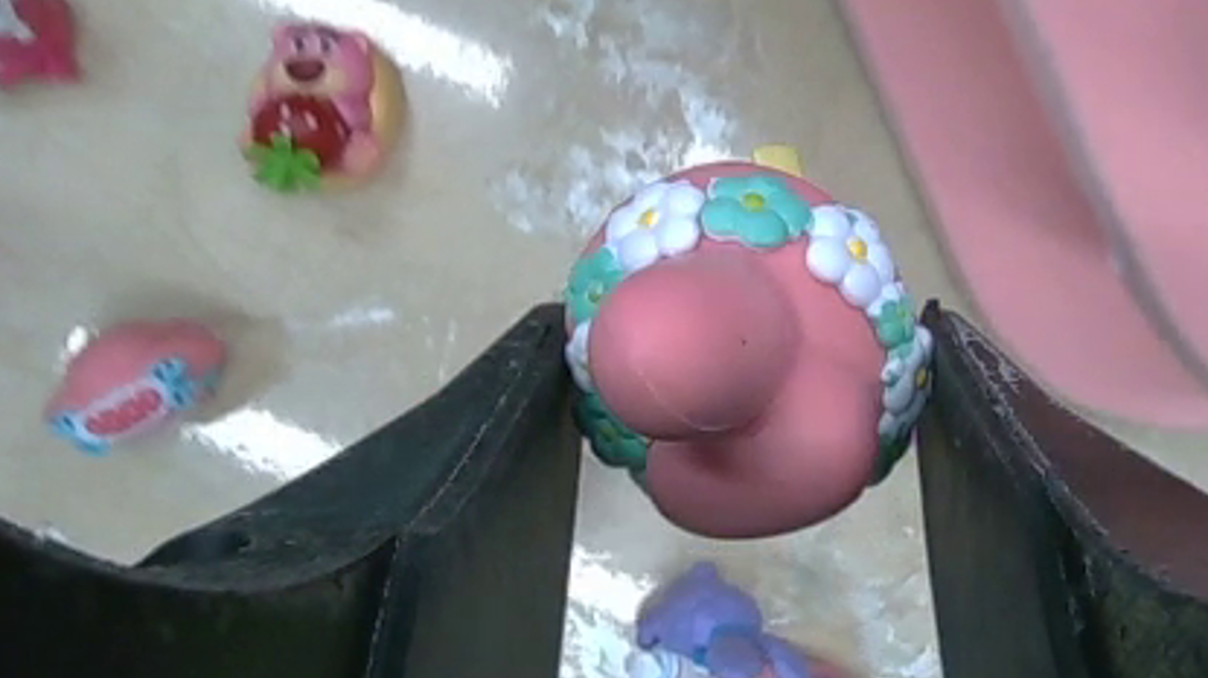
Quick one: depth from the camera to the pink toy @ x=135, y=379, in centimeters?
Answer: 37.4 cm
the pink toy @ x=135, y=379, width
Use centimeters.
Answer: 3.7 cm
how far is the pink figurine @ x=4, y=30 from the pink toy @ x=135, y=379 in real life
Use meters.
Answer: 0.129 m
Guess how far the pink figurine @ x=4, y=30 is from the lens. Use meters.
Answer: 0.387 m
